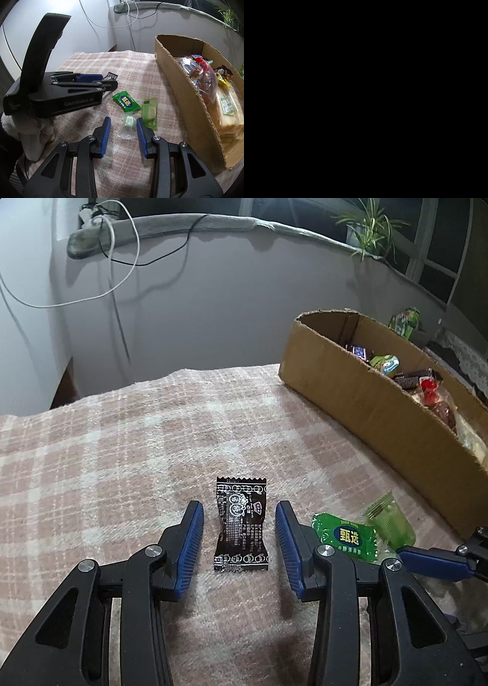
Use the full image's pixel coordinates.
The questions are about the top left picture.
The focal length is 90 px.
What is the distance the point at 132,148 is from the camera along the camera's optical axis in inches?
4.12

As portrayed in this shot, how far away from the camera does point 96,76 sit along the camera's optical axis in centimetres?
18.2

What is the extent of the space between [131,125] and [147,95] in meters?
0.06

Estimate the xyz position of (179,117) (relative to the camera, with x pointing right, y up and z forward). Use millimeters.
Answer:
(83, -31, 118)

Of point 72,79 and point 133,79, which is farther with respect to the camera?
point 133,79

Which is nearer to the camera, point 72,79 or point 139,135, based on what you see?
point 139,135

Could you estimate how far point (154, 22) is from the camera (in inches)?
16.66

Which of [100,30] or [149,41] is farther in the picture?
[149,41]

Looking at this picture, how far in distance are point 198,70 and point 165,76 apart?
2.93 inches

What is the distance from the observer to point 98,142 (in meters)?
0.07

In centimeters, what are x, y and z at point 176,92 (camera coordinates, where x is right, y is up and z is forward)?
(8.1, 0.6, 12.4)

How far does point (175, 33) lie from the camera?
0.41 m

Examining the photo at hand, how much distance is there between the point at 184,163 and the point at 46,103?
11.8 centimetres

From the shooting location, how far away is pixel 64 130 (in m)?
0.13

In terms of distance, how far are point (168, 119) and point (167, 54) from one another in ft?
0.31

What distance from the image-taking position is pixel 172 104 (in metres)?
0.13

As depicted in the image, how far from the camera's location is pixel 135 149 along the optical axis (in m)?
0.10
